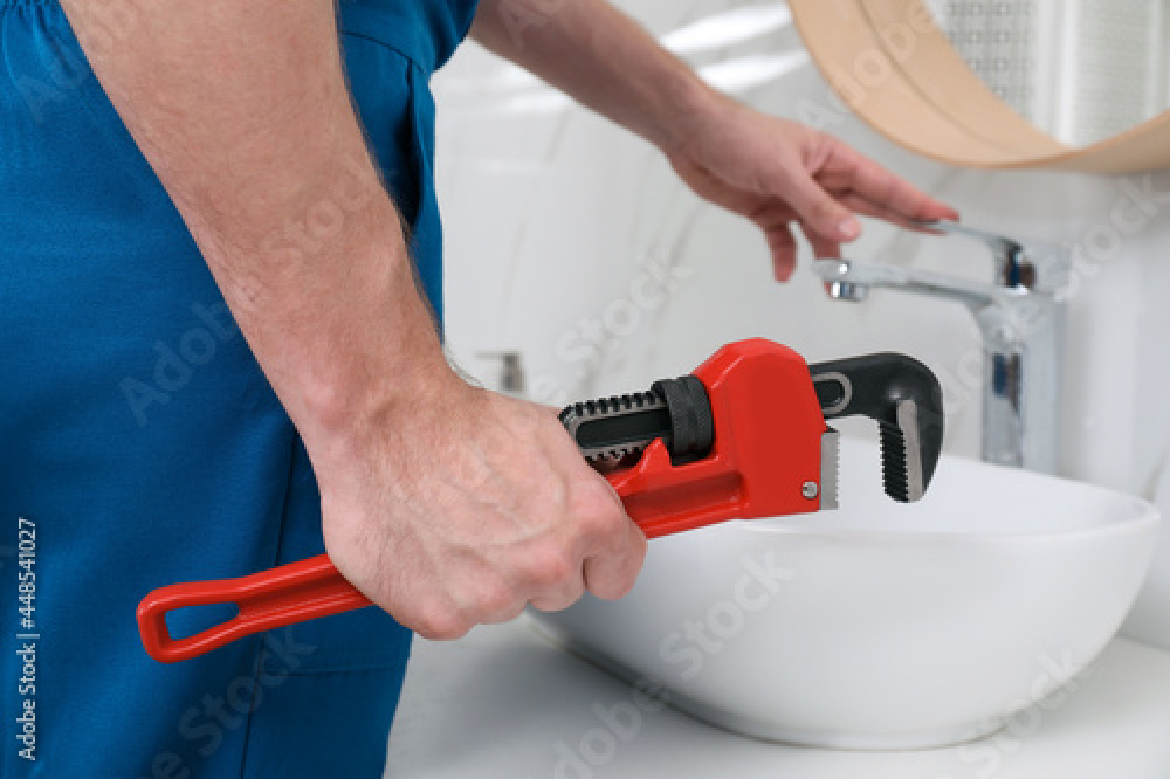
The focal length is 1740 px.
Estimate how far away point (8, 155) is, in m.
0.815
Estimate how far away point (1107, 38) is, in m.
1.128
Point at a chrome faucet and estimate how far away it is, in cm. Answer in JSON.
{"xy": [1005, 335], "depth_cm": 112.8}
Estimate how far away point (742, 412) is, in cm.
78.7
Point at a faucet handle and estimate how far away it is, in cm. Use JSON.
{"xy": [1016, 258], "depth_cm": 111.9}
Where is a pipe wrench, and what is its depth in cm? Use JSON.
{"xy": [658, 466], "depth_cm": 77.6}
